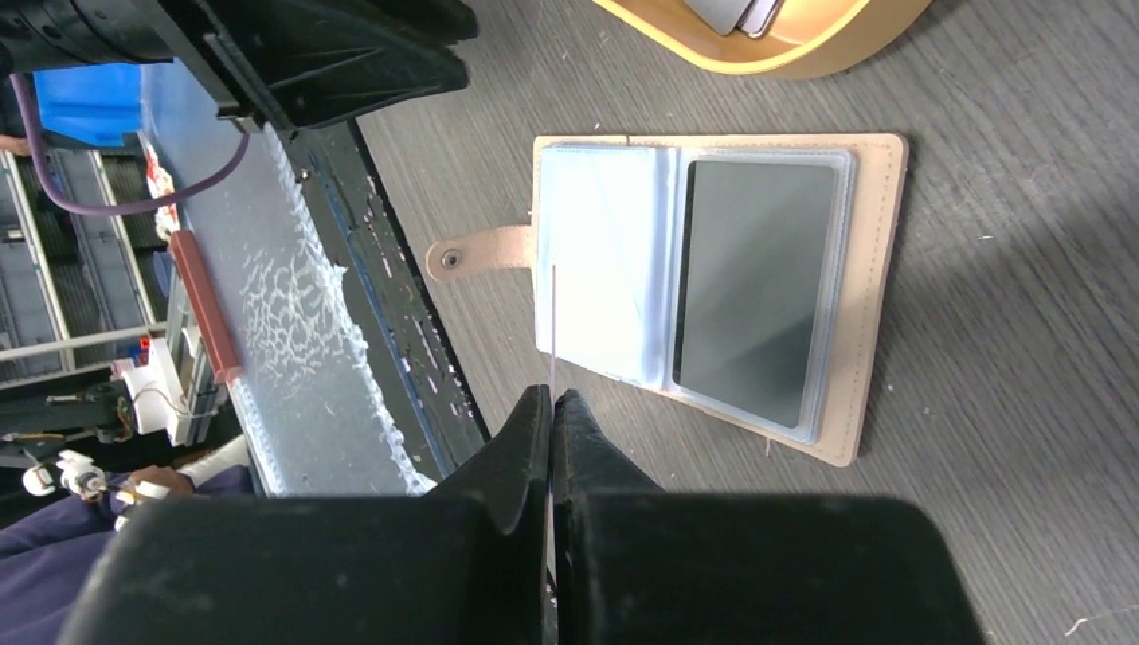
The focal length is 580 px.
Moving the dark grey rectangle at <760, 204> away from the photo's centre by pulling: which side is the puller on, left or right? Answer in JSON. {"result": "right"}
If only the right half of the picture were kept, would the dark grey rectangle at <760, 204> be cropped out? Answer in JSON. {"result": "no"}
